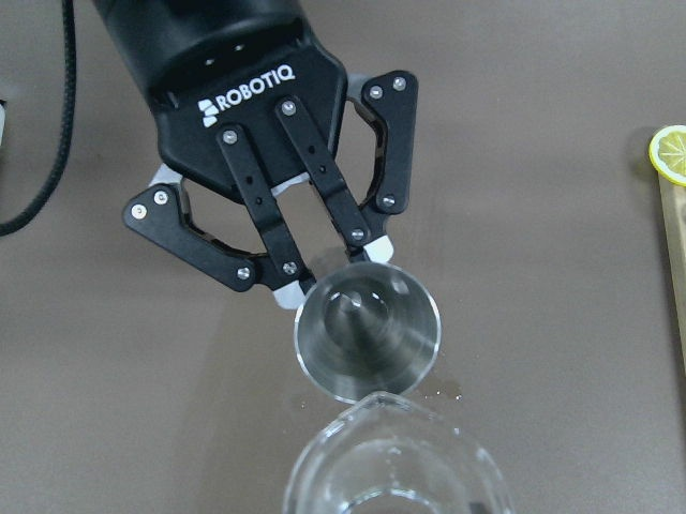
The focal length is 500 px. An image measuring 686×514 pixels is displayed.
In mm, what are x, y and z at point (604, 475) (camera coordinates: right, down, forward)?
(202, 172, 385)

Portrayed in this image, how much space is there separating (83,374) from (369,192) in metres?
0.28

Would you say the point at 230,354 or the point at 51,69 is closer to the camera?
the point at 230,354

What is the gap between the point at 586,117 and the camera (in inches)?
18.08

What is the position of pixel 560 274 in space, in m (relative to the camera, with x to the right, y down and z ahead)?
(0.183, 0.016, 0.421)

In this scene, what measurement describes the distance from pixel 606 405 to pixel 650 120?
0.27 m

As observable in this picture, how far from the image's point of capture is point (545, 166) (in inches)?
17.47

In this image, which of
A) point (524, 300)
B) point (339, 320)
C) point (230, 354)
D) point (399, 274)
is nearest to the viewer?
point (399, 274)

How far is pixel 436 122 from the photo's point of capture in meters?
0.45

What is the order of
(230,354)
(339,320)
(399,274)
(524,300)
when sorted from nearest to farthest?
(399,274)
(339,320)
(230,354)
(524,300)

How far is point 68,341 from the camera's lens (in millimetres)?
377

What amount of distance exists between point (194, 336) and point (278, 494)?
0.13 metres

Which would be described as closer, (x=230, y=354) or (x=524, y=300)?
(x=230, y=354)

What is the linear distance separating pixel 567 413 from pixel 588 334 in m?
0.07

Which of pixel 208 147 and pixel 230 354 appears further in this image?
pixel 230 354

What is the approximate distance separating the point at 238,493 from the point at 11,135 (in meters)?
0.34

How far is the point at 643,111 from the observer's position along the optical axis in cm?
46.5

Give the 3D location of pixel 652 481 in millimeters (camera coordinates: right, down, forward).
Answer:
(242, 178, 387)

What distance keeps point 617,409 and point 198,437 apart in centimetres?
33.0

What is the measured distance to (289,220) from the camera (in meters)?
0.41

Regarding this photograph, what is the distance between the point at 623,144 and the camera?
1.493ft

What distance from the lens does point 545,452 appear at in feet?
1.26

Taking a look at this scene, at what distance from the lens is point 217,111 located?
19.9cm
